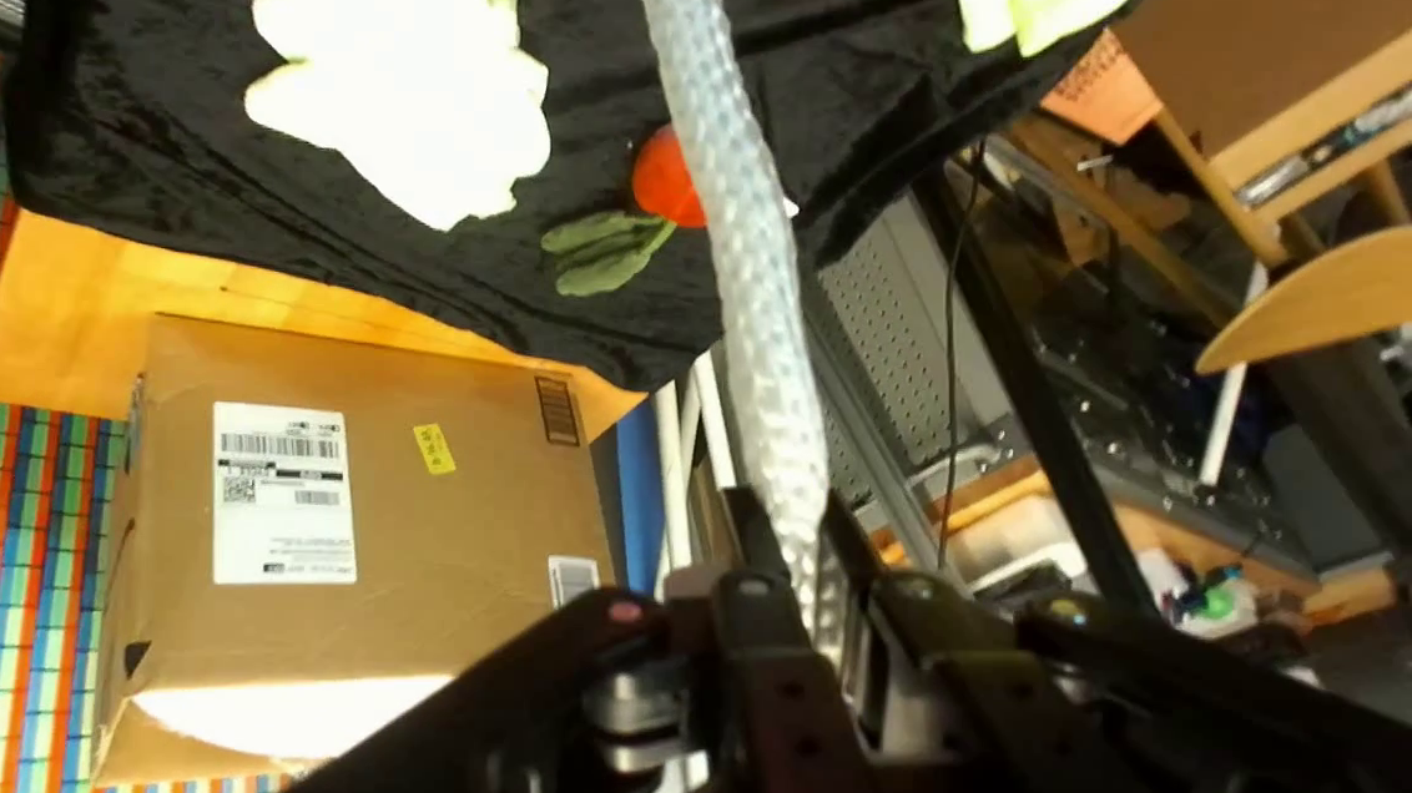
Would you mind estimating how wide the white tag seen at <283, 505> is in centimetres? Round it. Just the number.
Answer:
10
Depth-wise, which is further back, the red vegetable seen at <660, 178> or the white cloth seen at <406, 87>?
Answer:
red vegetable
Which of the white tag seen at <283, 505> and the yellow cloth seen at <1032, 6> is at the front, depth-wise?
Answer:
yellow cloth
